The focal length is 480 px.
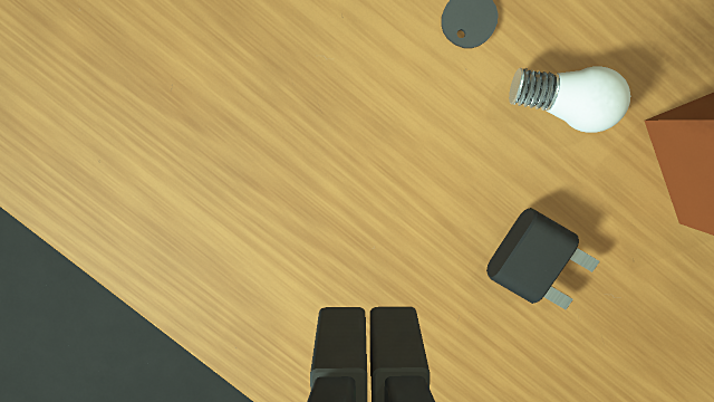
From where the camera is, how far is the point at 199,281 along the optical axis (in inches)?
10.06

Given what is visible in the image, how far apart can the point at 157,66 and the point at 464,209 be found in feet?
0.55

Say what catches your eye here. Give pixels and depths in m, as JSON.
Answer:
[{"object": "bulb", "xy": [575, 96], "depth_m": 0.206}, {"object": "plug", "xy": [537, 258], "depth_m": 0.222}]

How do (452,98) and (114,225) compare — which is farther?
(114,225)

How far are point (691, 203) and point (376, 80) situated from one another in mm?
154

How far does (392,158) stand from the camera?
0.24 metres

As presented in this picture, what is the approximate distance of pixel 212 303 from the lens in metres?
0.26

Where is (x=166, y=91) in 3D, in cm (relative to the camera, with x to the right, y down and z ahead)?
(-9.5, -5.5, 24.1)

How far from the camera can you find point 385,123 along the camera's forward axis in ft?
0.78

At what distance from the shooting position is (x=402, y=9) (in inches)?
8.98

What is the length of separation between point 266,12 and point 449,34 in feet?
0.29

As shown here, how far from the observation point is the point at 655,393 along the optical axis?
0.25 metres

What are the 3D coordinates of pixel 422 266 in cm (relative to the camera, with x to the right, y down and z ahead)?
(3.3, 3.3, 24.7)

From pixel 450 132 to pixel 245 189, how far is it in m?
0.11

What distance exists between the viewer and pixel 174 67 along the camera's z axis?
238 mm

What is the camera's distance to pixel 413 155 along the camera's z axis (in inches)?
9.40

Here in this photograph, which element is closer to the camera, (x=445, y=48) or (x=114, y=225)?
(x=445, y=48)
